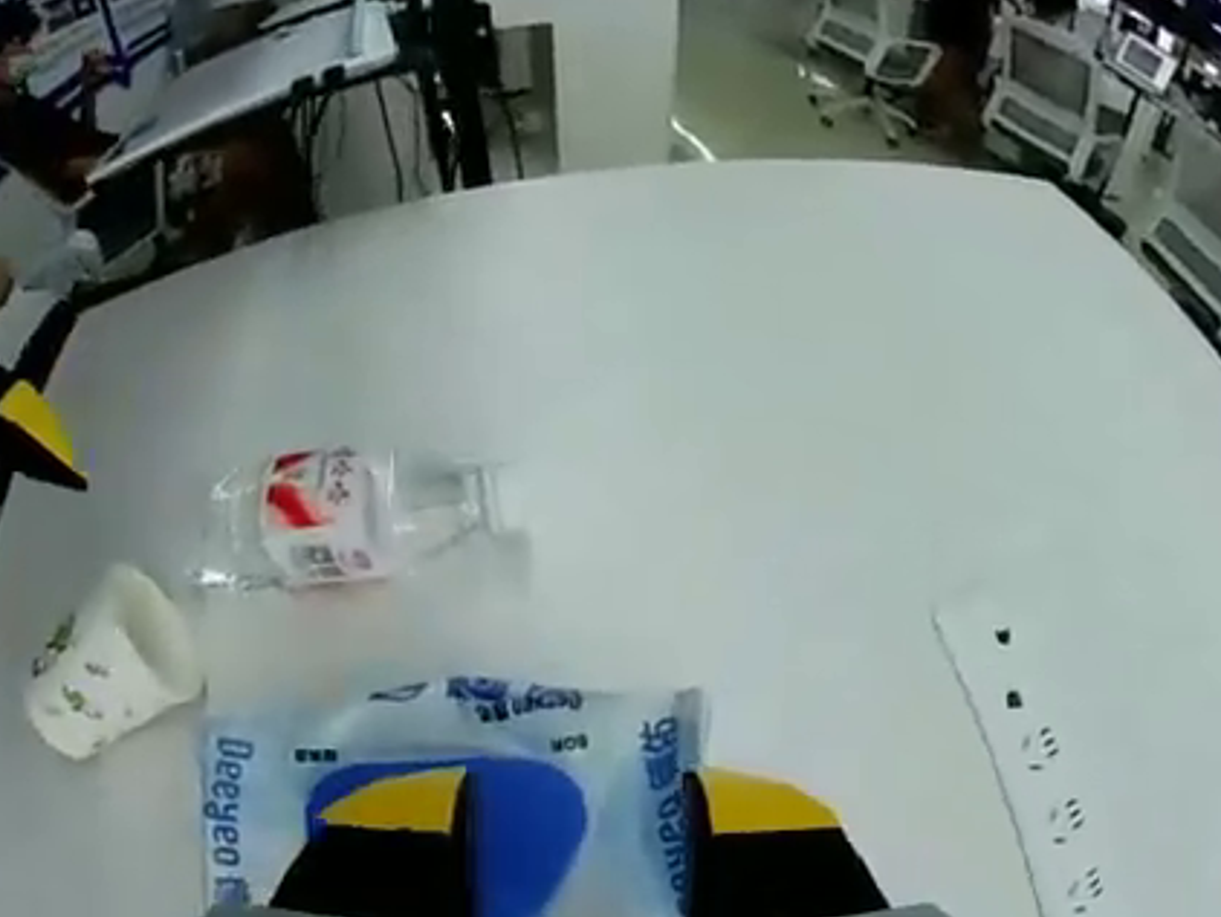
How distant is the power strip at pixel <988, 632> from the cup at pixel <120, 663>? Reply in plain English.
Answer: The actual distance between the cup at pixel <120, 663> and the power strip at pixel <988, 632> is close to 39.6 cm.
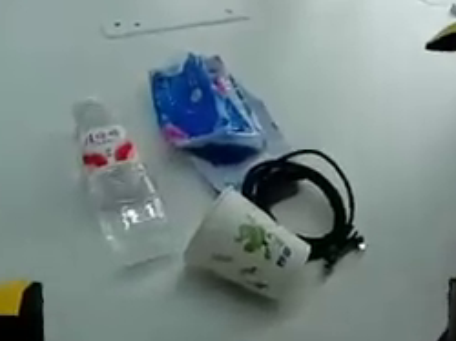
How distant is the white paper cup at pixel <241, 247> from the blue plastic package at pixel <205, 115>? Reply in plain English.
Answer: The actual distance between the blue plastic package at pixel <205, 115> and the white paper cup at pixel <241, 247> is close to 17.4 cm.
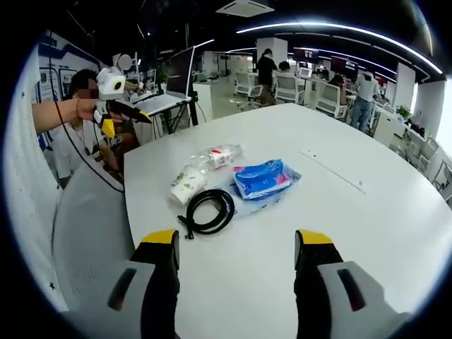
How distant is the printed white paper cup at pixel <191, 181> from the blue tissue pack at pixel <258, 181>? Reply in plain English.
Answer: The actual distance between the blue tissue pack at pixel <258, 181> and the printed white paper cup at pixel <191, 181> is close to 15.7 cm.
